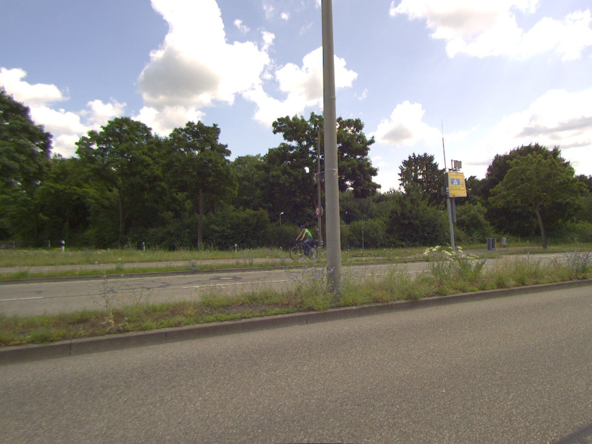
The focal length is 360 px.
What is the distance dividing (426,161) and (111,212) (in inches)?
2102

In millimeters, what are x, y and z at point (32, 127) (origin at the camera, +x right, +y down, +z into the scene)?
(-21300, -7408, 31166)

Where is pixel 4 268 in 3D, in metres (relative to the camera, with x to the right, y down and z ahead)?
(-10.37, 1.58, 13.74)

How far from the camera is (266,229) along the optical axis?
113 feet

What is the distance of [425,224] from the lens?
117 feet

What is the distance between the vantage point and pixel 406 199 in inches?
1338

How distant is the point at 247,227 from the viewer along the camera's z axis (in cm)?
3429

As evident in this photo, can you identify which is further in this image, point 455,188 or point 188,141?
point 188,141

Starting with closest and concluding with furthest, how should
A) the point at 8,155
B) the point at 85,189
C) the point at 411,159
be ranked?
1. the point at 8,155
2. the point at 85,189
3. the point at 411,159

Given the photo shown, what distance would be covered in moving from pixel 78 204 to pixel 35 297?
164 ft

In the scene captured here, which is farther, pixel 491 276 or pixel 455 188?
pixel 455 188

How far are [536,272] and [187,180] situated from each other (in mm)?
28358

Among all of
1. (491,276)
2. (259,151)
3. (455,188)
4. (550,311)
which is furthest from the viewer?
(259,151)

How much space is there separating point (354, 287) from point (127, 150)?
37007mm

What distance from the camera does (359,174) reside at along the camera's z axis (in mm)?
29045

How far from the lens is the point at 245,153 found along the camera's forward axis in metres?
54.3

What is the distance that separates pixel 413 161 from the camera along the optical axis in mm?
69236

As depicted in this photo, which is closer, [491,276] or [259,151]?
[491,276]

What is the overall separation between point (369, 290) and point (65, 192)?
162 feet

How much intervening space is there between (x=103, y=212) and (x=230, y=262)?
35983mm

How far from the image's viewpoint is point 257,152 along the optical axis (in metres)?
53.9

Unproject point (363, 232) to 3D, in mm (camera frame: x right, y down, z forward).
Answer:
(6528, 1008, 34836)

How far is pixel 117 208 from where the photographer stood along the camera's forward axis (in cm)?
4412
